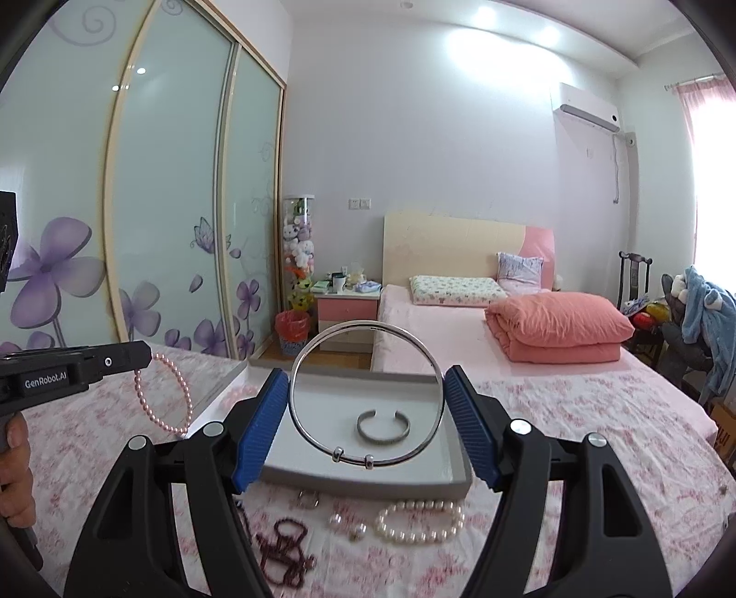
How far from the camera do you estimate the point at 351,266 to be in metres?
2.300

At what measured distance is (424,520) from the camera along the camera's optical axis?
0.660ft

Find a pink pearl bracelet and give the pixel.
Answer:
(163, 399)

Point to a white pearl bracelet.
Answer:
(419,522)

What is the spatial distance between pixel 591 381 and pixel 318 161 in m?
2.301

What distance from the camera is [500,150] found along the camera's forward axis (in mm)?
1956

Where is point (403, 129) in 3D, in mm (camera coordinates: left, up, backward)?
(-292, 1364, -1997)

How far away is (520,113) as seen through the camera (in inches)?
72.20

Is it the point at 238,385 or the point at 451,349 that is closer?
the point at 238,385

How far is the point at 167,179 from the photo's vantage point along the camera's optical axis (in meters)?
0.964

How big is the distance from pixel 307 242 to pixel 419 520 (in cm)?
208.3

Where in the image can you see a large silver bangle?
[366,391]

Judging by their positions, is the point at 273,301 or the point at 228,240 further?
the point at 273,301

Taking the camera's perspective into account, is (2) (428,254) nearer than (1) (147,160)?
No

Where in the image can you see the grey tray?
[368,479]

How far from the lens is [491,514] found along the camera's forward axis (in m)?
0.196

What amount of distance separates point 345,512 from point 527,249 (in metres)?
2.365

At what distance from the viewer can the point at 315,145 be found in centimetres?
208.4

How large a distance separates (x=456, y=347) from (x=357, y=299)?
0.921 metres

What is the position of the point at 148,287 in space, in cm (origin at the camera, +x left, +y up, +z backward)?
(92.2, 4.6, -93.7)

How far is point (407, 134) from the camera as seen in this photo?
6.575ft
